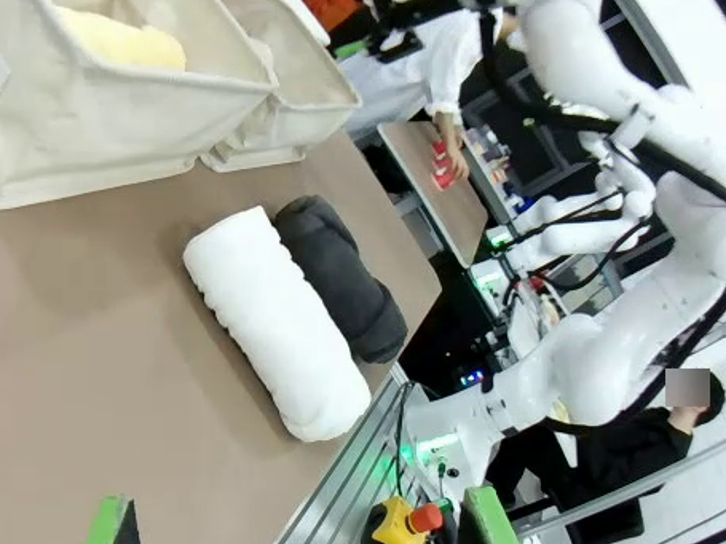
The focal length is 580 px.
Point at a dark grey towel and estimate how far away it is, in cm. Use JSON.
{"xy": [340, 275], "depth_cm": 63.3}
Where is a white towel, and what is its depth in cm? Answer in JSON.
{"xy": [275, 329], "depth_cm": 48.3}
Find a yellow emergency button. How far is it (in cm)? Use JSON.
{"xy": [396, 527], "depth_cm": 77.6}
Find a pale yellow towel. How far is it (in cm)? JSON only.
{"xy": [117, 37], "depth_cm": 44.7}
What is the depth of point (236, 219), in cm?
48.0
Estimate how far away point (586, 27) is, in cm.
50.7
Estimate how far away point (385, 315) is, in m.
0.644
